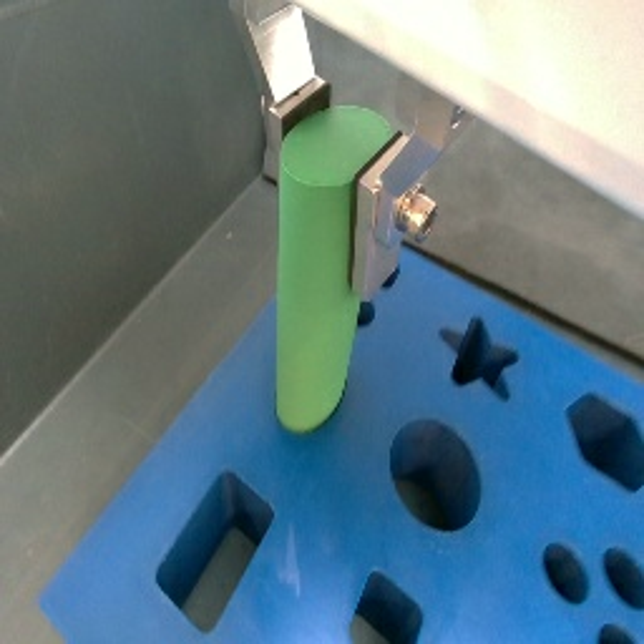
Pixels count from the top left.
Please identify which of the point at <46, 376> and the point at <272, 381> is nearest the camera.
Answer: the point at <272, 381>
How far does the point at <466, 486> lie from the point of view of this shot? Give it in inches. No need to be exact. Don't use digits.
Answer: eight inches
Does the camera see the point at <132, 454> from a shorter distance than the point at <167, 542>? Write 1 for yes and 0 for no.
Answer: 0
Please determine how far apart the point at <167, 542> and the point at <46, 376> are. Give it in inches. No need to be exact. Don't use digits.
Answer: five inches
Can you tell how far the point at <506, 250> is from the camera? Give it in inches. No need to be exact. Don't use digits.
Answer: twelve inches
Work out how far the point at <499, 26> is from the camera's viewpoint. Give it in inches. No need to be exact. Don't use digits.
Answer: three inches
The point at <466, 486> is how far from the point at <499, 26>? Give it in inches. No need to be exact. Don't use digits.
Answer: six inches
